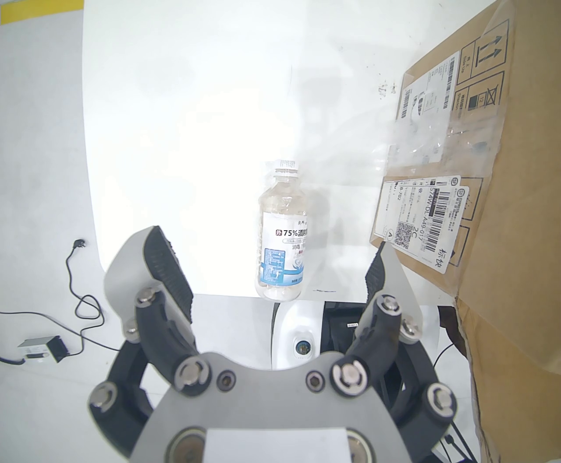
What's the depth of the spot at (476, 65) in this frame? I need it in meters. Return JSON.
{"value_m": 0.139}
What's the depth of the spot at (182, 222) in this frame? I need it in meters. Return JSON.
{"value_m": 0.309}
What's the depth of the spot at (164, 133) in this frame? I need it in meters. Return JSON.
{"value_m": 0.278}
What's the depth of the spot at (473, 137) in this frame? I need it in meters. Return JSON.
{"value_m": 0.144}
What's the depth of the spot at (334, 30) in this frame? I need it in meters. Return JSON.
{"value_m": 0.248}
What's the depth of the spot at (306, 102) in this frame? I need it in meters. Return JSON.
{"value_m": 0.270}
